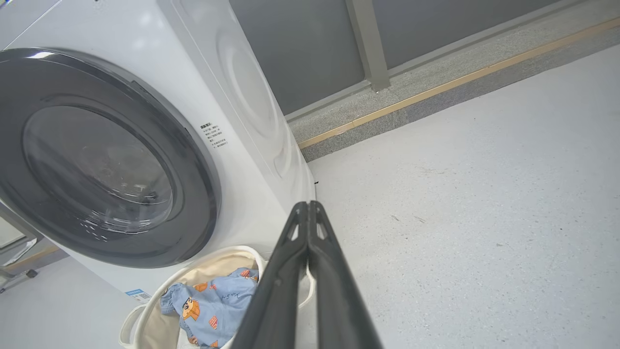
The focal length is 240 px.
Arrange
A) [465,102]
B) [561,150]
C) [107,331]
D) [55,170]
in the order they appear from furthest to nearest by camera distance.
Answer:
[465,102]
[107,331]
[561,150]
[55,170]

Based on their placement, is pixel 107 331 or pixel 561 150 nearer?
pixel 561 150

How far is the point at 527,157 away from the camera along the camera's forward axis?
736mm

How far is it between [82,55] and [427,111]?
122.3 centimetres

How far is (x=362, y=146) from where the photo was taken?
1.178m

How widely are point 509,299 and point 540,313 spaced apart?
0.054 metres

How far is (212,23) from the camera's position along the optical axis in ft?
1.668

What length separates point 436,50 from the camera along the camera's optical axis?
1.407m

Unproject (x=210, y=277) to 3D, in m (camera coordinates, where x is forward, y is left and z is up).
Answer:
(0.636, 0.265, -0.225)

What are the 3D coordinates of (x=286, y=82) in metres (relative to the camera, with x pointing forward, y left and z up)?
(1.391, 0.133, 0.649)

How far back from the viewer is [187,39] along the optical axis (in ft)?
1.257

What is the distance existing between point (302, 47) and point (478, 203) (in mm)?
1162

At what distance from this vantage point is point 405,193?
0.833 meters

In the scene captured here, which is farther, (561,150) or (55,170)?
(561,150)

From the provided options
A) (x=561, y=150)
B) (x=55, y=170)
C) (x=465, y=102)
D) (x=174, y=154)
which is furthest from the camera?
(x=465, y=102)

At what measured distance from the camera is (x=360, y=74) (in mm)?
1412

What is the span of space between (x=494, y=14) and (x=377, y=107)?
38.13 inches

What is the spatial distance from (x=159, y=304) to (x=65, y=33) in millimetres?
574

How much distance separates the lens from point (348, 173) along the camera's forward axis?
1.064 meters

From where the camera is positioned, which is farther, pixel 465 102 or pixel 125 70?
pixel 465 102

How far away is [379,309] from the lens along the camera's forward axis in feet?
1.869

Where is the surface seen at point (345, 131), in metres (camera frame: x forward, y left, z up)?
(1.183, -0.179, 0.307)

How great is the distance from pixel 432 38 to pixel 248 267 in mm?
1607
